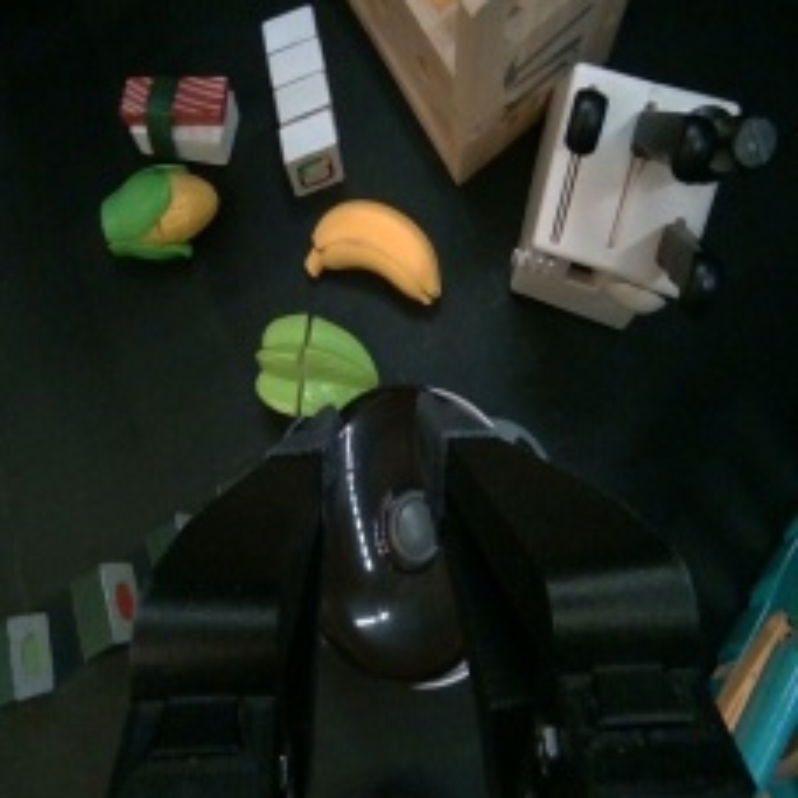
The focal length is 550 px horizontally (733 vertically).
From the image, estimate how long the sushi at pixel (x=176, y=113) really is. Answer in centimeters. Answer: 7.6 centimeters.
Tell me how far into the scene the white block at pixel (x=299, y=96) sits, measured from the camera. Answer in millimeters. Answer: 374 millimeters.
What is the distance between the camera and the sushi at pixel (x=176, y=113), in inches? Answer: 14.5 inches.
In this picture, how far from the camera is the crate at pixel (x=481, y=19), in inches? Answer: 10.4 inches.
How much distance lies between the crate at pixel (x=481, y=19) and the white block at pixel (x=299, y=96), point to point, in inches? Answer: 5.8 inches.
